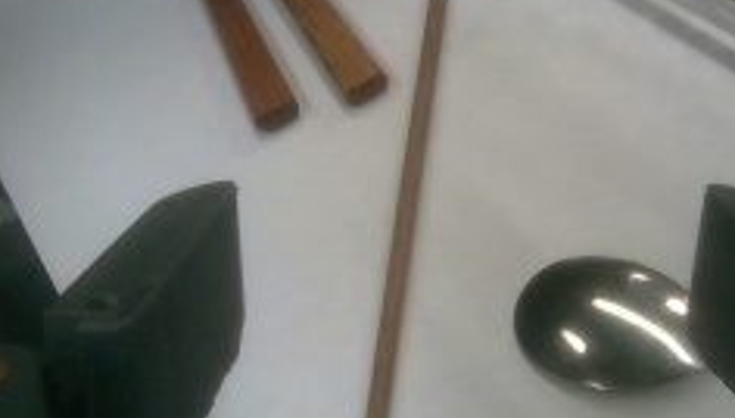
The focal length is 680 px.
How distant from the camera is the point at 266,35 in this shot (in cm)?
26.5

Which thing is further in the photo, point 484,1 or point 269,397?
point 484,1

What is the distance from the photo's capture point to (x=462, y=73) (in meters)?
0.235

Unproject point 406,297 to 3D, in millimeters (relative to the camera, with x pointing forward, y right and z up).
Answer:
(200, 12, -26)

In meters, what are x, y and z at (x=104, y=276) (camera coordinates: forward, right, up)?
(0.075, -0.028, -0.007)

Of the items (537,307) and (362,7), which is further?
(362,7)

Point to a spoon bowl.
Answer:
(608, 322)

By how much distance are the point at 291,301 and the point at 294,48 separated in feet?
0.336

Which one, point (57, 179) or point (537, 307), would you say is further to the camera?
point (57, 179)

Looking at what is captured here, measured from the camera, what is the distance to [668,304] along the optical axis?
180mm

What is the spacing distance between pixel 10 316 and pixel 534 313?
20.1cm

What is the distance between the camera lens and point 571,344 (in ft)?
0.591

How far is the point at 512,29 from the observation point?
239 mm

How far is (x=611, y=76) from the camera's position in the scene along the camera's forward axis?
220 mm

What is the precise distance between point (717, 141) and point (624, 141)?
2.7 centimetres

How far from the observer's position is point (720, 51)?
0.215 meters

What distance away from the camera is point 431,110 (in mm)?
230

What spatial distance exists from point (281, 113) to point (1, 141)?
118 mm
